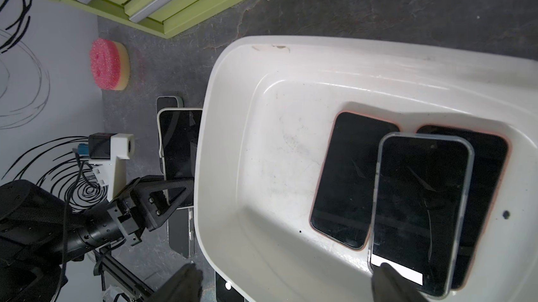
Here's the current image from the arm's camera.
how far do the fingers have to go forward to get to the phone near [232, 301]
No need to be exact. Answer: 0.17 m
In which lateral direction, left or right, does the phone near [232, 301] sit relative to the gripper? Answer: Left
